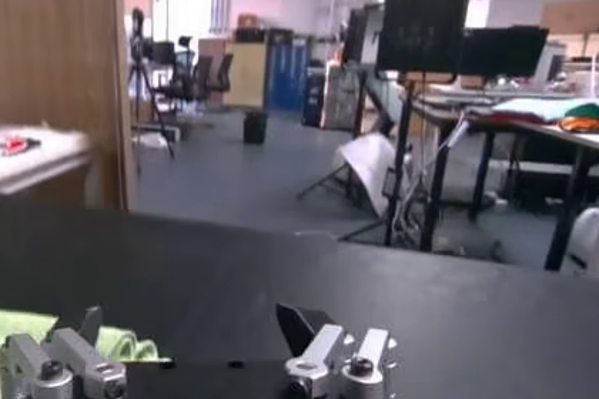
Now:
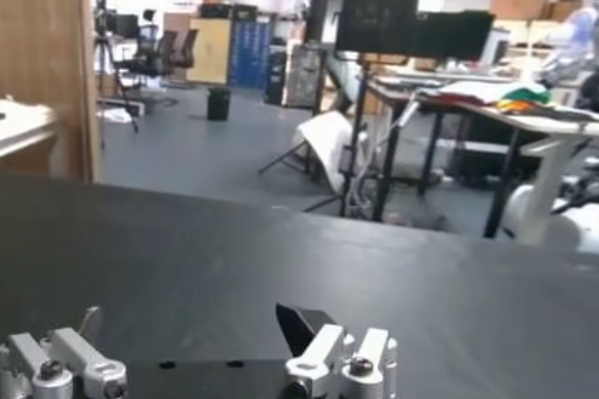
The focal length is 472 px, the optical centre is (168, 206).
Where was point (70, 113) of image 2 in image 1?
[105, 139]
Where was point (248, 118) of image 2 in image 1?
[286, 141]
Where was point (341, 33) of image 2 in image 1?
[382, 53]
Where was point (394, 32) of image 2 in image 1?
[438, 50]
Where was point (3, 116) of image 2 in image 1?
[38, 143]
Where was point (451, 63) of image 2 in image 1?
[501, 80]
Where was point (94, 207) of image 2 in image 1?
[126, 237]
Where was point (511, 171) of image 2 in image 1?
[576, 193]
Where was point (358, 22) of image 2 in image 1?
[400, 41]
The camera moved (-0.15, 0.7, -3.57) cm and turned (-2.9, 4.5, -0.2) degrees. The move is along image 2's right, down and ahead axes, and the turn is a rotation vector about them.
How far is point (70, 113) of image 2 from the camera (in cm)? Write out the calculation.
In image 1: (105, 139)
Lens distortion: small
Without the rotation = (105, 139) rotated by (2.9, -4.5, 0.2) degrees = (66, 113)
Parallax in x = 66 - 70 = -4 px, too small to triangulate
Depth by eye ≈ 127.0 cm
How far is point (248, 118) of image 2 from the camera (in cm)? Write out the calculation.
In image 1: (286, 141)
Lens distortion: small
Without the rotation = (286, 141) rotated by (2.9, -4.5, 0.2) degrees = (248, 118)
Parallax in x = 248 - 248 = 0 px, too small to triangulate
Depth by eye ≈ 527.1 cm
